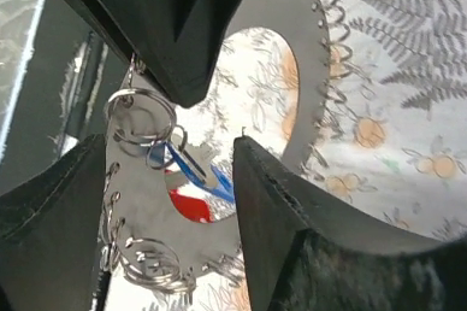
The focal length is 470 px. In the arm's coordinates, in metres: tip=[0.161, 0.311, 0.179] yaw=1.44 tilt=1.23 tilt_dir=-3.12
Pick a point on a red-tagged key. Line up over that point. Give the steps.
Red-tagged key: pixel (194, 209)
Where the gripper would land: (191, 157)
Offset right in the picture ≈ -0.006 m
Offset up in the picture ≈ -0.016 m
Picture right, in the arm's axes = (cos(yaw), sin(yaw)) = (cos(1.44), sin(1.44)) = (0.130, 0.991)
Picture up, in the arm's axes = (-sin(yaw), cos(yaw)) = (-0.991, 0.130)
Move = offset right * picture right + offset up * picture up = -0.006 * (0.130, 0.991) + (-0.016) * (-0.991, 0.130) = (0.015, -0.008) m
New position = tip + move = (0.161, 0.311) + (0.015, -0.008) = (0.176, 0.303) m
Distance to move = sqrt(0.015^2 + (-0.008)^2) = 0.017 m
Lined up to begin with (within 0.02 m)? 0.017 < 0.02, so yes
